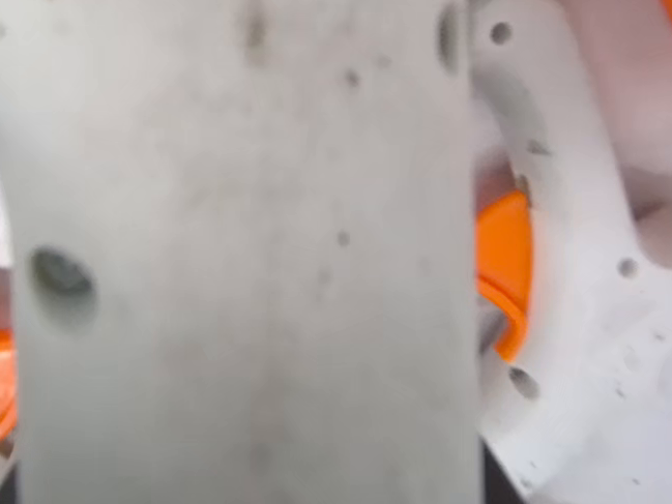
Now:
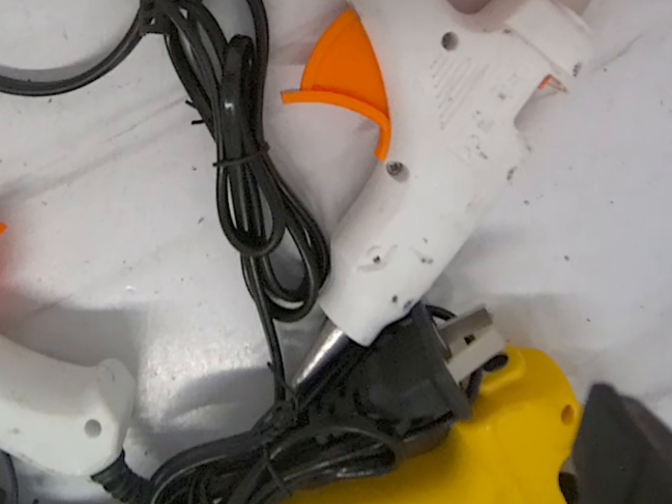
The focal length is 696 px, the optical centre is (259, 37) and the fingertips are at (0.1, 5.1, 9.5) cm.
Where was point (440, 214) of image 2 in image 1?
[557, 442]
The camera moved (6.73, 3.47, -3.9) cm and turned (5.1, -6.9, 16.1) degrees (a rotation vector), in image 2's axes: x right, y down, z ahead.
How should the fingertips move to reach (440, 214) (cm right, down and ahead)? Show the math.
Same point in image 1: (557, 442)
Lens distortion: small
With the camera's turn undone = (557, 442) rotated by (-5.1, 6.9, -16.1) degrees = (808, 437)
Parallax in x = 808 - 440 = 368 px
Pixels from centre = 808 - 259 = 549 px
Depth = (focal length · move right - pixels from centre · move ahead) / parallax = (696 · 6.73 - 549 · (-3.9)) / 368 = (4684.08 - (-2141.1)) / 368 = 6825.18 / 368 = 18.5 cm
Right of the camera ≈ 4.8 cm
Down from the camera ≈ 4.4 cm
From the fingertips = (right, down, depth) - fingertips = (4.8, 4.4, 18.5) - (0.1, 5.1, 9.5) = (4.7, -0.7, 9.0) cm
Between the fingers? no
